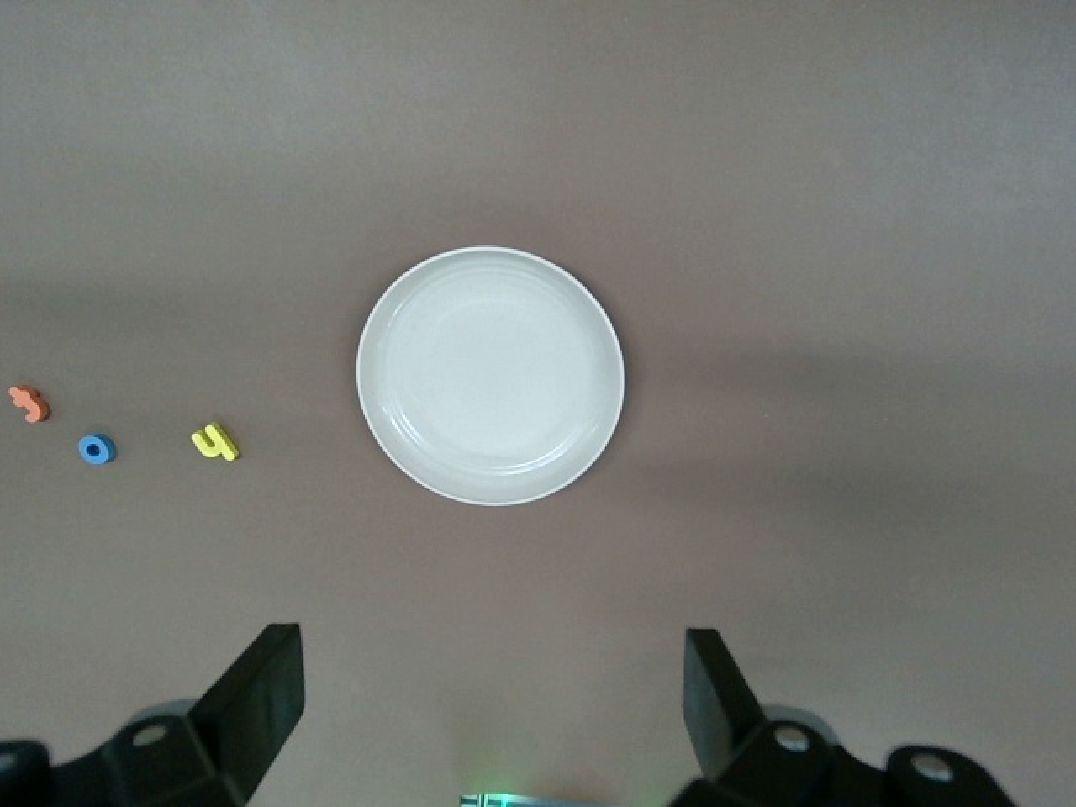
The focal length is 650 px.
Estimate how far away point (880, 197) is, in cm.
45.3
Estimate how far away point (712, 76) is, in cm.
43.4
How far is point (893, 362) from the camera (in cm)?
48.8
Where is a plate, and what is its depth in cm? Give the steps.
Location: (491, 360)
Endpoints: (395, 281), (584, 470)
Size in pixels = √((584 - 395)² + (470 - 281)²) = 267 px
Physical size ≈ 20.0 cm
Distance from the camera = focal length × physical size / size in pixels = 650 × 20.0 / 267 = 48.7 cm
